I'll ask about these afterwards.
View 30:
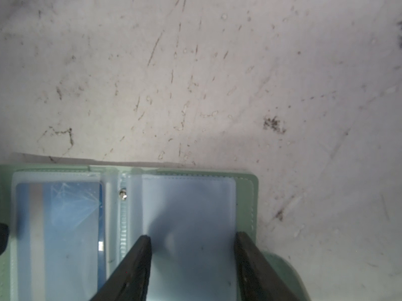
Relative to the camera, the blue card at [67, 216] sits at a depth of 105 millimetres.
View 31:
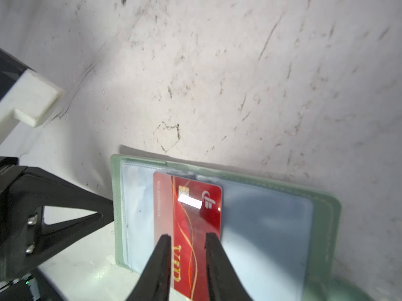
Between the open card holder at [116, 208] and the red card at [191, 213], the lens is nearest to the red card.
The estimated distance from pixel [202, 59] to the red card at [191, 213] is 99 millimetres.
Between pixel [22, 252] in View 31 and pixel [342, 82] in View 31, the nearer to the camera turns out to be pixel [342, 82] in View 31.
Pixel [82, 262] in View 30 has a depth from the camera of 106 millimetres.
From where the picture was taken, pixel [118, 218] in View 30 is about 104 millimetres away.
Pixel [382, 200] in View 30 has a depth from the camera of 100 millimetres.
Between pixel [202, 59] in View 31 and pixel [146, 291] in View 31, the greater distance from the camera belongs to pixel [202, 59] in View 31.
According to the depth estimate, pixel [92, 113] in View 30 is 103 millimetres from the camera.
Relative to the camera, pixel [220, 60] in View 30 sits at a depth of 100 millimetres.
